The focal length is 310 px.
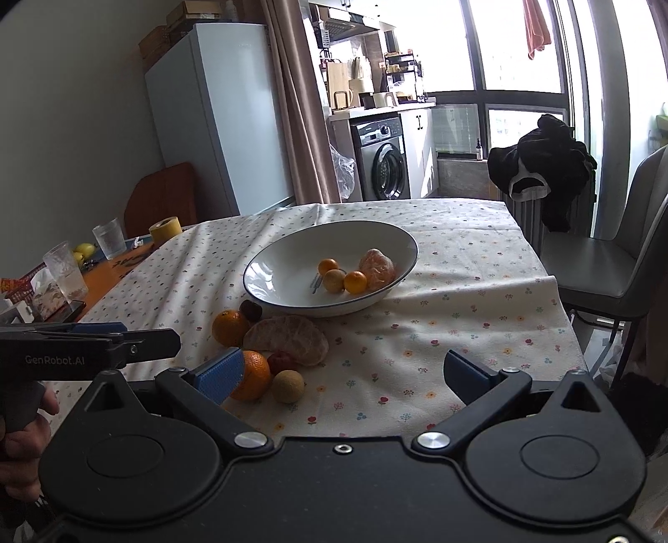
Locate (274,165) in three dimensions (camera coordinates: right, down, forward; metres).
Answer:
(-0.298, -0.484, 1.291)

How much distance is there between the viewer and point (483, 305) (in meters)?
0.288

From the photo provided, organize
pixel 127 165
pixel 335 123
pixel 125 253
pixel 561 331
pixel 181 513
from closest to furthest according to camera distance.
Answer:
pixel 181 513, pixel 561 331, pixel 125 253, pixel 127 165, pixel 335 123

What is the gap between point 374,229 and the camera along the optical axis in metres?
0.423

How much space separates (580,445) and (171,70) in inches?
59.57

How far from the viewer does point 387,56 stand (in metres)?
2.398

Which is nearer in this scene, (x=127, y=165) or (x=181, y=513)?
(x=181, y=513)

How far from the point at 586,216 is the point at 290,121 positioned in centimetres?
134.1

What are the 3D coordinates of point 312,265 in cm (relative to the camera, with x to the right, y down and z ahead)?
(-4.1, -1.4, 42.2)

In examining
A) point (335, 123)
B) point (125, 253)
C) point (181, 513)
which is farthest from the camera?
point (335, 123)

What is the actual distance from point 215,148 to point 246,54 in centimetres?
44.9

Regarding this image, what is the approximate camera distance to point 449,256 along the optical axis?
38.7cm

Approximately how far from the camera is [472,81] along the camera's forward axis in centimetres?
221.9

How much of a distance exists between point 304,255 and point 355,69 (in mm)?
2544

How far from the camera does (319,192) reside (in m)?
1.427

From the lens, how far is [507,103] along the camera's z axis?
2.124 metres

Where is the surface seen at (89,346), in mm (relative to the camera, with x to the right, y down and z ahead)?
(-130, 37, 118)

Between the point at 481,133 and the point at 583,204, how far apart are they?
6.038 feet

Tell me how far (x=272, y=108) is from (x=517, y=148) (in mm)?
1051

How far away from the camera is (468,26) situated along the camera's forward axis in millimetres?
1884

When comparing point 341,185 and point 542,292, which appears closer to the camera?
point 542,292

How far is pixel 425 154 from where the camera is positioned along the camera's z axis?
2.494 m

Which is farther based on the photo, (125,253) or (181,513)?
(125,253)
